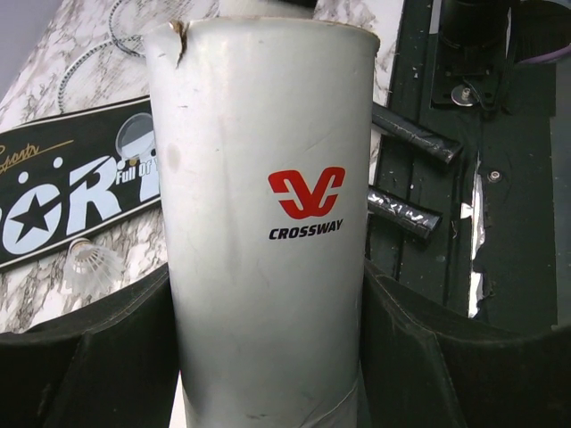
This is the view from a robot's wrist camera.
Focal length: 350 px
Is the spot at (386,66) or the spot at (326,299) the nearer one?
That would be the spot at (326,299).
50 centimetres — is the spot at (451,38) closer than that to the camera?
Yes
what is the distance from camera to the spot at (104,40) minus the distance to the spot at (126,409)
Roughly 54.0 centimetres farther from the camera.
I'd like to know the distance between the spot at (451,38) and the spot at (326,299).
Roughly 39.7 centimetres in a straight line.
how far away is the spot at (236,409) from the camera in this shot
Roughly 9.7 centimetres from the viewpoint.
